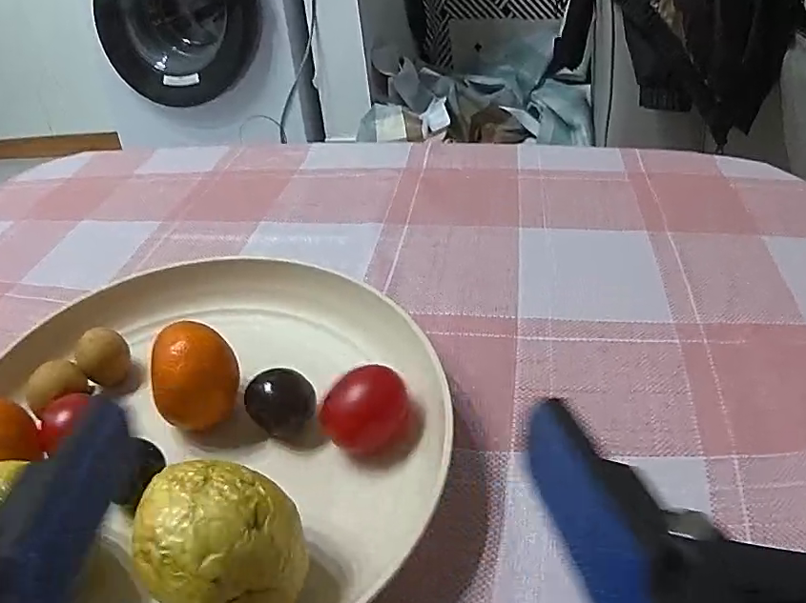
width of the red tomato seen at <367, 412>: 30mm
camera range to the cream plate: 255mm
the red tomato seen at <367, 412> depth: 184mm
